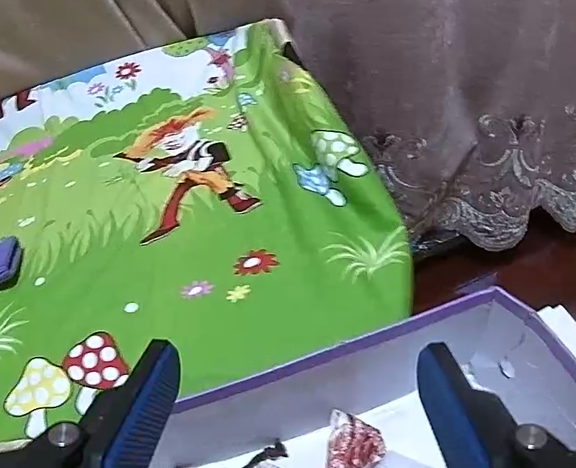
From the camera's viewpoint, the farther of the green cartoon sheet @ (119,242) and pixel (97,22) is pixel (97,22).
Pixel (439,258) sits 110.7 cm from the camera.
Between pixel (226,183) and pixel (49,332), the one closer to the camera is pixel (49,332).
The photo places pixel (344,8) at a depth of 61.3 cm.
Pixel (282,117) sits 47.6 cm from the camera.
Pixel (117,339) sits 31.5 cm from the camera.
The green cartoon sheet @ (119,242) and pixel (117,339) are 11.6 cm apart.
